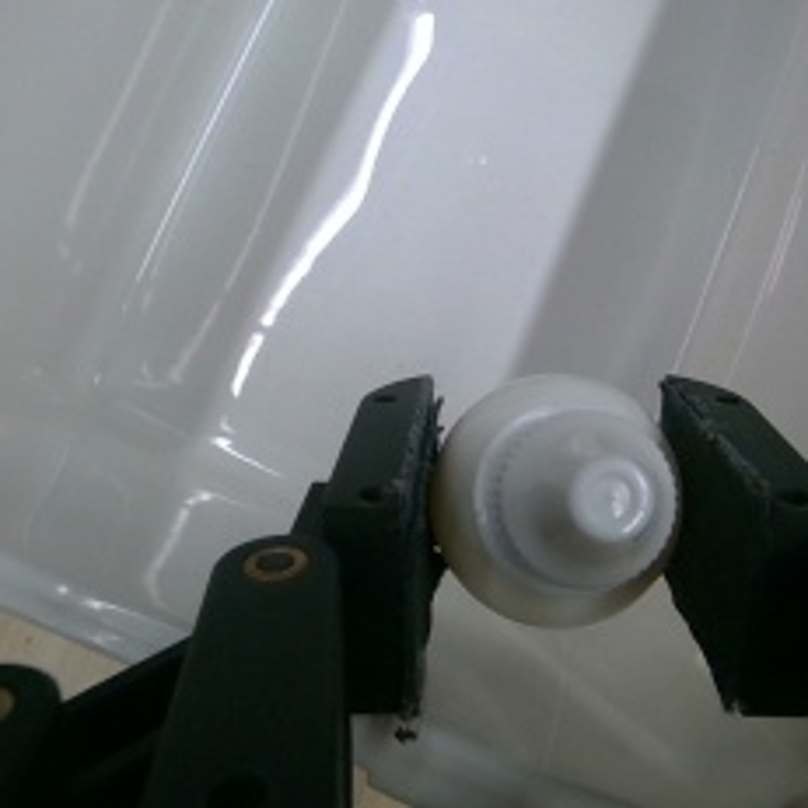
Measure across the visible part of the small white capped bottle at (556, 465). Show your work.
Physical size ≈ 2.9 cm
Edge pixels: (556, 376), (556, 627)
Size in pixels = 627 − 376 = 251 px
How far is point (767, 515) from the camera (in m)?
0.073
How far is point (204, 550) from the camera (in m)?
0.206
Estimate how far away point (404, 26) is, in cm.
22.5
